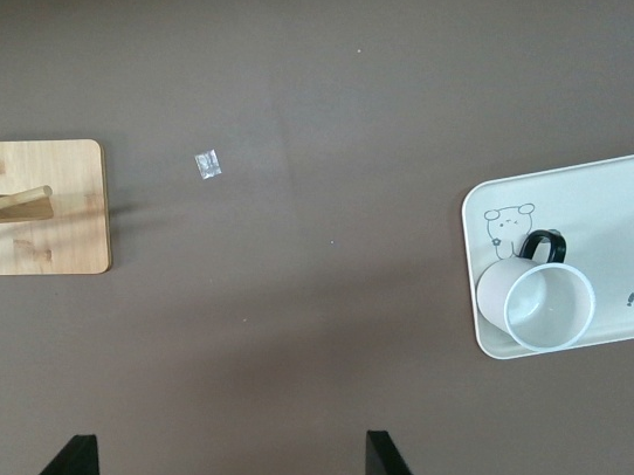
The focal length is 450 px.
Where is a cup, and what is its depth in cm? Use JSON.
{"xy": [538, 302], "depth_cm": 55.2}
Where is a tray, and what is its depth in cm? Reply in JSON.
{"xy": [583, 201], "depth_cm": 53.1}
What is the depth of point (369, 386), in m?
0.57
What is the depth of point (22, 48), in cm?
52.3
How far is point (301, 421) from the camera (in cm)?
58.2
